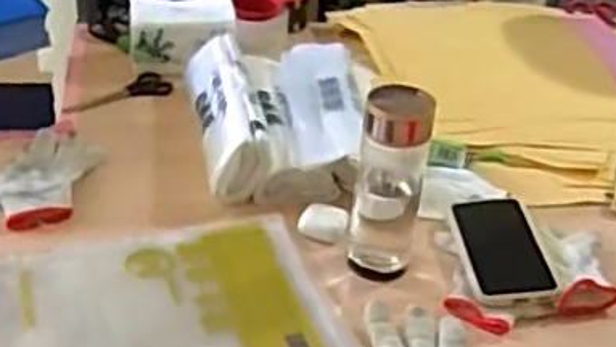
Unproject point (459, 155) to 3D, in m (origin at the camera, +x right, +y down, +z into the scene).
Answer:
(0.172, -0.019, 1.045)

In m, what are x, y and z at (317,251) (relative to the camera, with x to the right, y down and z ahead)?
(0.010, 0.081, 0.929)

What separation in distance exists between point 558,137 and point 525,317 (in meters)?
0.355

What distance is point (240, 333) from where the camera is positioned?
808 mm

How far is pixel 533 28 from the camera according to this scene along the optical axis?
1374mm

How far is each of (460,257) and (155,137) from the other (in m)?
0.396

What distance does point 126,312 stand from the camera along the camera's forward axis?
32.32 inches

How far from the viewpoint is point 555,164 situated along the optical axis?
1.098 m

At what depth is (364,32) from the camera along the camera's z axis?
132.0cm

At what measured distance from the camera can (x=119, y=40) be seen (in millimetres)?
1316

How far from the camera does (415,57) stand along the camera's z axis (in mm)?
1256

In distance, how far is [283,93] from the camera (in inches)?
43.87

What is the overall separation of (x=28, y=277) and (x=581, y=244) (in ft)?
1.836

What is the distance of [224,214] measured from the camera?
0.972 meters

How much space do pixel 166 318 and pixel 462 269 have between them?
30.5 cm

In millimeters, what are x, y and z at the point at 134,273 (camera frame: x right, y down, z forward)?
(-170, 98, 868)

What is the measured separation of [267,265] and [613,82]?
2.015ft

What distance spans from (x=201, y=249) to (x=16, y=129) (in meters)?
0.315
